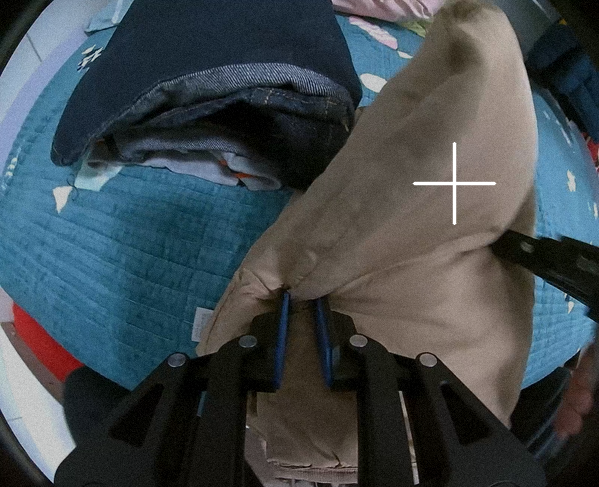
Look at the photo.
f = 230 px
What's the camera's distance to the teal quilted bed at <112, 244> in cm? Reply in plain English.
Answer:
Close to 13.5 cm.
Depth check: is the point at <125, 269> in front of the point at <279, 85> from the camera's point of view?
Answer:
No.
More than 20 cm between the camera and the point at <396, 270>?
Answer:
No.
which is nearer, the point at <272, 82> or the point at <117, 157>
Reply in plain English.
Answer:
The point at <272, 82>, it seems.
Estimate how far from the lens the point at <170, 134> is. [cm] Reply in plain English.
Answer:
It's about 12.0 cm away.
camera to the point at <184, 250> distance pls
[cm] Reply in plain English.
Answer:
I'd estimate 14.3 cm.
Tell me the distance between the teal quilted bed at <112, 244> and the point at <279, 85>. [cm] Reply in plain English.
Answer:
Estimated: 16.2 cm.
